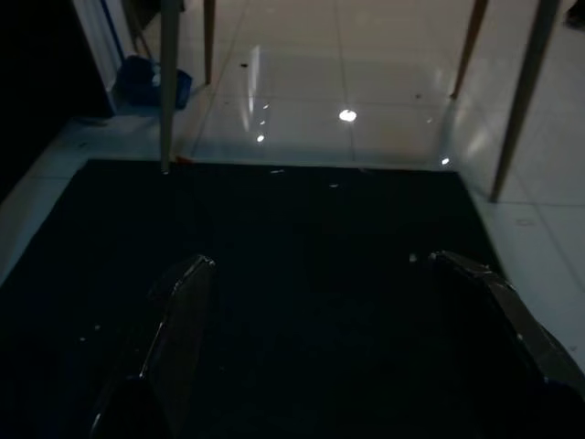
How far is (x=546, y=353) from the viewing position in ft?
0.224

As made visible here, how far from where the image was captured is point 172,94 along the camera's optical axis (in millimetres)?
1087

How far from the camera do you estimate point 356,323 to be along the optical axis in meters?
0.916

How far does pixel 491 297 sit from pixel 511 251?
3.779ft

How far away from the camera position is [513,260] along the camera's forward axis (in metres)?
1.057

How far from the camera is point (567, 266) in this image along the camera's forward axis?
1053 millimetres

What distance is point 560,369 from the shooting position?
0.066m

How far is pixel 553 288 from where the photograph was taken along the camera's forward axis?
3.305 feet

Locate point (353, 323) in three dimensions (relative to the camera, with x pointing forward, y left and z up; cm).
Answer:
(91.6, -13.7, -25.3)

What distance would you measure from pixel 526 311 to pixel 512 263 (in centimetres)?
112.4

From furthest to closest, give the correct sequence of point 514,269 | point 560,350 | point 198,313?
point 514,269 > point 198,313 > point 560,350

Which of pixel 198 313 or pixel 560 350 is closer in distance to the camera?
pixel 560 350

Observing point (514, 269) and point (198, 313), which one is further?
point (514, 269)

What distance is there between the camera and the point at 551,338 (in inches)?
2.86

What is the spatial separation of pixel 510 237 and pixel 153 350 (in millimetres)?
1235

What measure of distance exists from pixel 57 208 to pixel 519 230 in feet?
4.568

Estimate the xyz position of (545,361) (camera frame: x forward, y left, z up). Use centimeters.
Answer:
(6.7, -4.4, -2.5)

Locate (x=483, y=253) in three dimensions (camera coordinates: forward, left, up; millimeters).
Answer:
(1065, -529, -98)

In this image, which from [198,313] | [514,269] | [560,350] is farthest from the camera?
[514,269]

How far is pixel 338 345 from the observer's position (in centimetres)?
88.1

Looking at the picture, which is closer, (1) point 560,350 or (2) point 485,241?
(1) point 560,350

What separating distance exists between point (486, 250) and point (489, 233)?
0.070 m

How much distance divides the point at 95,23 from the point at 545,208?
164.1cm
